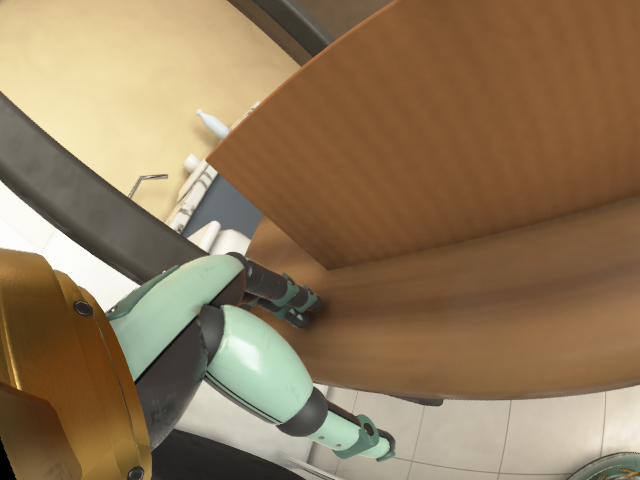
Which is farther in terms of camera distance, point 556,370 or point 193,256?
point 193,256

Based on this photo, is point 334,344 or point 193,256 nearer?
point 334,344

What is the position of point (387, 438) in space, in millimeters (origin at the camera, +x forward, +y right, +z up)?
(97, 27, -80)

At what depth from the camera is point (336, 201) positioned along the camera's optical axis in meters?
0.146

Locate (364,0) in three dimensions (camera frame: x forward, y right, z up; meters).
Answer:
(3.542, 0.711, 3.825)

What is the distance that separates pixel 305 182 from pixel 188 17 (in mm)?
2113

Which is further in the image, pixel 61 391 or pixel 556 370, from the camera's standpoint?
pixel 556 370

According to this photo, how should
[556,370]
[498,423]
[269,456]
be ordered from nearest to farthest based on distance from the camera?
[556,370] → [498,423] → [269,456]

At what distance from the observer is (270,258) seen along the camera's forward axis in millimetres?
276

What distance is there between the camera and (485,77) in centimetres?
7.4

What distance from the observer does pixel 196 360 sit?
6.1cm

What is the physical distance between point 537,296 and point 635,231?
0.178 feet

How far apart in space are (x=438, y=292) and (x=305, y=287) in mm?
75

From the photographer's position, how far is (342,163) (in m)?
0.125

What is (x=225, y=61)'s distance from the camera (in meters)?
1.577

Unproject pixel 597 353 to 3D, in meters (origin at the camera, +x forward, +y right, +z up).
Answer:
(0.064, 0.098, -0.040)

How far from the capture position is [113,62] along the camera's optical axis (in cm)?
104.4

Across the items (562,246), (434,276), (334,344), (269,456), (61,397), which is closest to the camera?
(61,397)

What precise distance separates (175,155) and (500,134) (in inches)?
56.88

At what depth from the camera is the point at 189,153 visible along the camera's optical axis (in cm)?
131.4

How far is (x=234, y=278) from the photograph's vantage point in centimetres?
9.8

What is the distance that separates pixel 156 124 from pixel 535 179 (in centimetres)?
151.9
